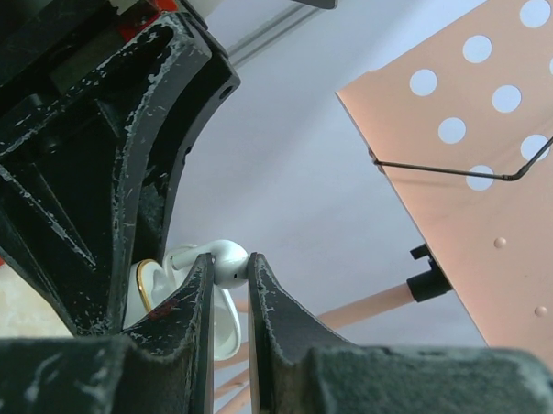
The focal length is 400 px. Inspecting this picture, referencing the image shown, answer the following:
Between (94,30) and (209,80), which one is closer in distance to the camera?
(94,30)

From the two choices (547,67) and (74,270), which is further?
(547,67)

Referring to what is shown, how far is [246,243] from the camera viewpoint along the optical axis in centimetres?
73.3

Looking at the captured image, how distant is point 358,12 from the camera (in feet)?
2.397

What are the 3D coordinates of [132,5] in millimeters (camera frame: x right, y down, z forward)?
(-41, -58, 110)

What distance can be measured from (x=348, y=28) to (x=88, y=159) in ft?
2.304

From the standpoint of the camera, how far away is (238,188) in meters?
0.756

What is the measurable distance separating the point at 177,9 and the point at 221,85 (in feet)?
0.139

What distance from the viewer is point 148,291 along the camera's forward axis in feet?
0.483

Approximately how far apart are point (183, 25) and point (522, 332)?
0.343m

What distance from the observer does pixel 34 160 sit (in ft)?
0.429

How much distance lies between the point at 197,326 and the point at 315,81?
27.83 inches

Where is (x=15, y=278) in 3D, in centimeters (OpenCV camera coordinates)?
(-31.6, 8.7, 45.2)

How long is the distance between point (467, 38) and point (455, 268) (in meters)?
0.175

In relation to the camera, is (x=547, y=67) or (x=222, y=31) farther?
(x=222, y=31)

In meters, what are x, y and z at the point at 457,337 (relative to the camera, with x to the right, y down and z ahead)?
(0.265, 0.193, 0.603)

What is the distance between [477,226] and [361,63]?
18.82 inches

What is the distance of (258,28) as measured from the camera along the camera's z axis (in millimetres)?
765

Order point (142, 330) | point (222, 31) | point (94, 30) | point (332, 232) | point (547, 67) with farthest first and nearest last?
1. point (222, 31)
2. point (332, 232)
3. point (547, 67)
4. point (94, 30)
5. point (142, 330)

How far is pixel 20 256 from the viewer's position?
135 mm

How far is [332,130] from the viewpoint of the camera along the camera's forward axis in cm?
71.2

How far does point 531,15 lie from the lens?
300 mm

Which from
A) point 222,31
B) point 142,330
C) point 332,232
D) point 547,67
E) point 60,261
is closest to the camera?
point 142,330
